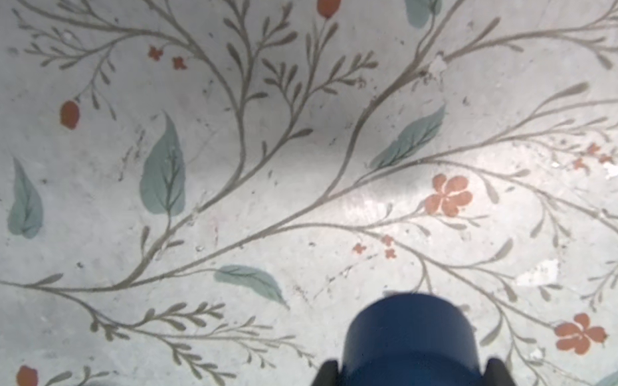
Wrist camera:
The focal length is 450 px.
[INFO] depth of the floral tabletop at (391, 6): 4.7 inches
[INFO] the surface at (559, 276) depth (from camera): 5.8 inches
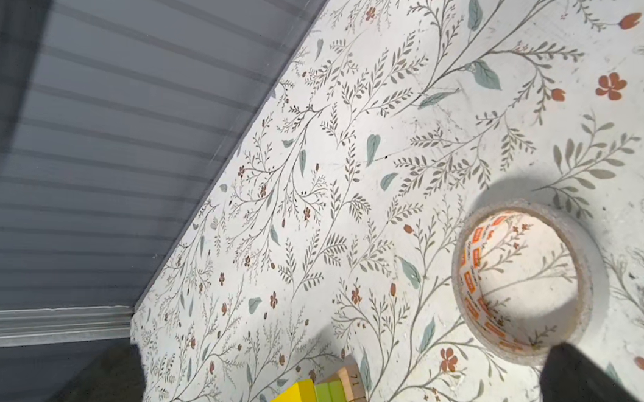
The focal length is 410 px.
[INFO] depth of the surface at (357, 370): 15.4 inches
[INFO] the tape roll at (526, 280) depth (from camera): 10.9 inches
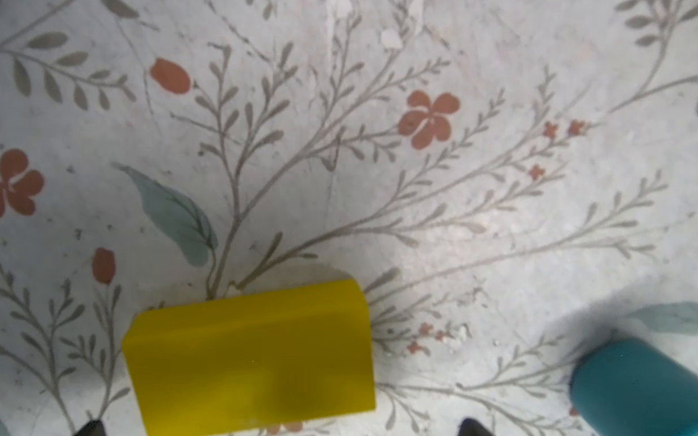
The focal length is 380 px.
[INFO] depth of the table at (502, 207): 4.3 inches
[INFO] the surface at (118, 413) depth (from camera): 4.1 inches
